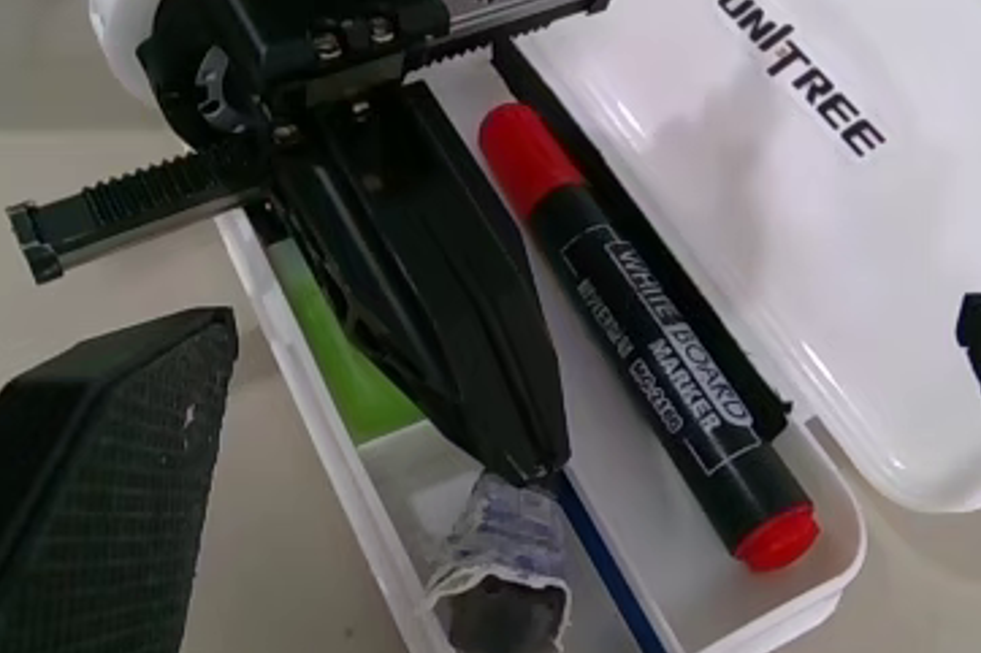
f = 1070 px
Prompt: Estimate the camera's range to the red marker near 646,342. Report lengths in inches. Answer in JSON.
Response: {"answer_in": 9}

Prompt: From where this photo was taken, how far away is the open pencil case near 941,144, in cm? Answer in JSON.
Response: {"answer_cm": 21}

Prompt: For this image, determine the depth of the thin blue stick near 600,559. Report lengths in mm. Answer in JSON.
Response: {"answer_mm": 204}

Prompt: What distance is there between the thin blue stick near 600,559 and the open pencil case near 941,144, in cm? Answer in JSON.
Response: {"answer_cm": 10}

